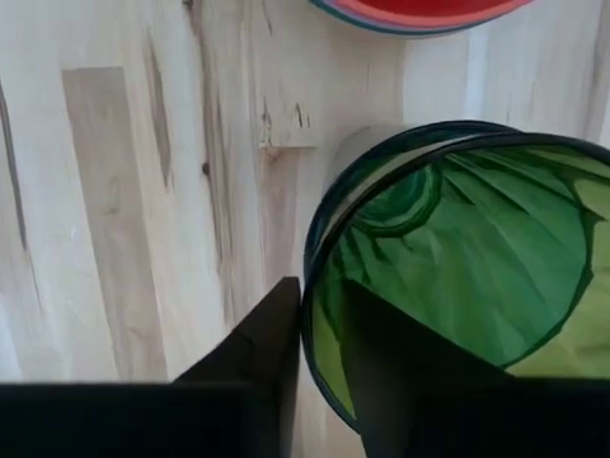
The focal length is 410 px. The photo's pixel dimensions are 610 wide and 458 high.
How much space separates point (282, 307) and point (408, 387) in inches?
1.19

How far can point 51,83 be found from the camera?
27.0cm

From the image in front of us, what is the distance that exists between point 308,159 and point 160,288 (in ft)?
0.507

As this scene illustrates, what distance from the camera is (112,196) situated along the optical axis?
29.5 cm

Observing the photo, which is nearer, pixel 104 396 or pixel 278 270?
pixel 104 396

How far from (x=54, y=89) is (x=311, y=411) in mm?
314

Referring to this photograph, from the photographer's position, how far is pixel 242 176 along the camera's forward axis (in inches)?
11.25

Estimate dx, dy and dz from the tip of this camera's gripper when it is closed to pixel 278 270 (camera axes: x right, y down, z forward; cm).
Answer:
(-2.4, 1.2, 20.0)

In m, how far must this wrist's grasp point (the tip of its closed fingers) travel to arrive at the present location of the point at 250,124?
0.191

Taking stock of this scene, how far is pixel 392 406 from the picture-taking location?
0.071 m

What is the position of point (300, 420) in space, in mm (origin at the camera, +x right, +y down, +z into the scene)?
(-4, 163, 349)

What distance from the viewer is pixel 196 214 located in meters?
0.297

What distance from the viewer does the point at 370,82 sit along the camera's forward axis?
0.869ft

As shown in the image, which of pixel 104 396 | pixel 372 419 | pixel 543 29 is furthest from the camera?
pixel 543 29

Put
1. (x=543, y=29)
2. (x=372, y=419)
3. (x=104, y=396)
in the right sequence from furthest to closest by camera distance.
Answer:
(x=543, y=29) → (x=372, y=419) → (x=104, y=396)

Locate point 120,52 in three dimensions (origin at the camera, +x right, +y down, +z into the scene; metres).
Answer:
(-0.122, -0.116, 0.263)

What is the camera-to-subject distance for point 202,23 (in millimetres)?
256

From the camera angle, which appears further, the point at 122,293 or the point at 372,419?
the point at 122,293

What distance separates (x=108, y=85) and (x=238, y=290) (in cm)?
17.2

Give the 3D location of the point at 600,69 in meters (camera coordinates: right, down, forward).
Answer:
(0.180, -0.097, 0.261)

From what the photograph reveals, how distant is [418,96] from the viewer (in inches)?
10.51

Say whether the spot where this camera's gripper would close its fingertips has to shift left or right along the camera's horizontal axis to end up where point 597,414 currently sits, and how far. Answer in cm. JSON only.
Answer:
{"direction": "right", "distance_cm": 2.0}

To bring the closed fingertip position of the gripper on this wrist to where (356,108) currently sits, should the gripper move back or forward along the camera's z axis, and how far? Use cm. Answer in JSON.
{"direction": "forward", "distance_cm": 16.0}

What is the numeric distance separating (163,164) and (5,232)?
5.66 inches

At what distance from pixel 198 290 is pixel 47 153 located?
149 mm

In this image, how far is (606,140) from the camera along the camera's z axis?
10.89 inches
